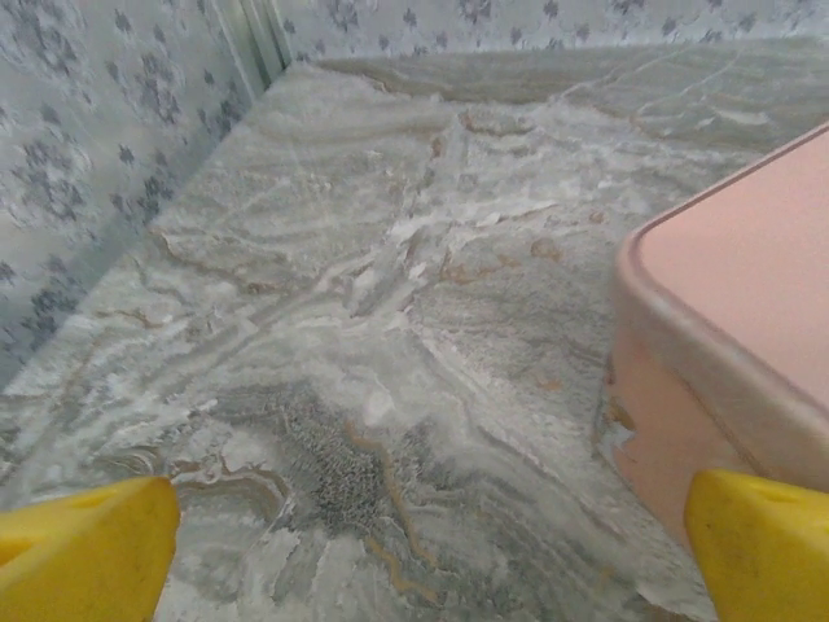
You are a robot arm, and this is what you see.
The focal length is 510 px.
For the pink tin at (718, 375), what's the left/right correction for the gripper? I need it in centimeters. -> 5.6 to the right
